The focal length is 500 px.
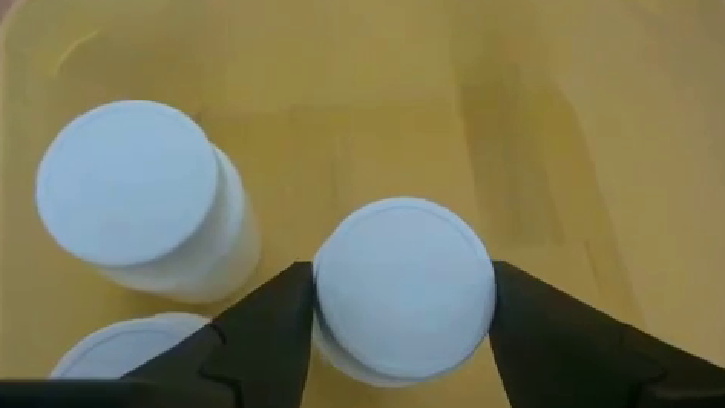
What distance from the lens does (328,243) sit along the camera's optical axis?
3.93 inches

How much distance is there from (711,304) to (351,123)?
0.13 metres

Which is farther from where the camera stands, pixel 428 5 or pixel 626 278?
pixel 626 278

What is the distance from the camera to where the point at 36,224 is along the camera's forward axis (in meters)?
0.11

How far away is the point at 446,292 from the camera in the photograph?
0.10 meters

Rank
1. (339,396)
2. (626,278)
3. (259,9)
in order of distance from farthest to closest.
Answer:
1. (626,278)
2. (339,396)
3. (259,9)

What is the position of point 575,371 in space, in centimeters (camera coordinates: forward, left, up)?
(7.2, -3.0, -2.4)

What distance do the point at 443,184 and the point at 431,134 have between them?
0.066 feet

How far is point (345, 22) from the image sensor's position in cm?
14.7

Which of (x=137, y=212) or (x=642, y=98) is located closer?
(x=137, y=212)

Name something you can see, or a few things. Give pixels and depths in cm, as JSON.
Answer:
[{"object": "pill bottle", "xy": [403, 289], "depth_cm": 9.7}]

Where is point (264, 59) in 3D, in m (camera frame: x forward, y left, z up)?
(0.160, 0.032, 0.047)

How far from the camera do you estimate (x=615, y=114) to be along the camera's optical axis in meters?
0.18

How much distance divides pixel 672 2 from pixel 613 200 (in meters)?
0.07

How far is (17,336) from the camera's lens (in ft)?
0.32

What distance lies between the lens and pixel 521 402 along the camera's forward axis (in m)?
0.09

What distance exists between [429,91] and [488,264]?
0.11 m

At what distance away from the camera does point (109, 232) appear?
0.314 feet
